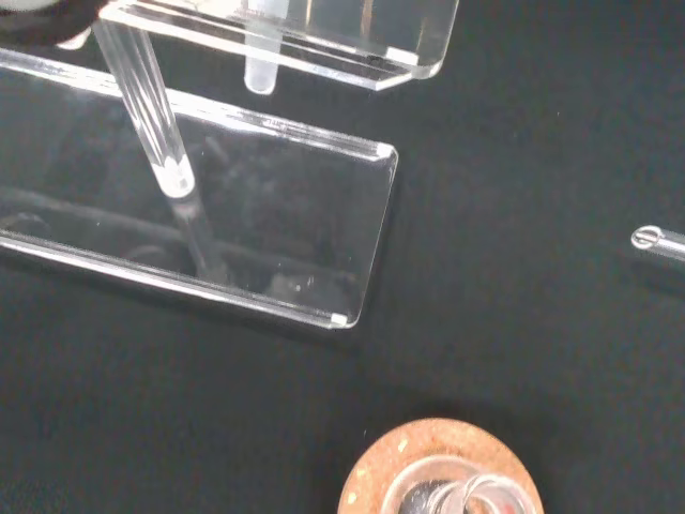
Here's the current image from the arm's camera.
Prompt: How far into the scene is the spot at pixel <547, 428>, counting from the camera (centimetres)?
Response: Roughly 29.2 centimetres.

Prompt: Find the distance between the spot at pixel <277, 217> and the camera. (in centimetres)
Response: The camera is 31.8 centimetres from the spot at pixel <277, 217>.

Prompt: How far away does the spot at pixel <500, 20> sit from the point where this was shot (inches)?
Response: 14.5 inches, roughly.

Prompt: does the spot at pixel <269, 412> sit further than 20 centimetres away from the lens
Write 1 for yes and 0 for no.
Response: 1

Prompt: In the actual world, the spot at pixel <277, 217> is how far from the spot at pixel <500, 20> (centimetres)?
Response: ~17.3 centimetres

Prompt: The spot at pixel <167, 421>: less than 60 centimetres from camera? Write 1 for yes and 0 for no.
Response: 1

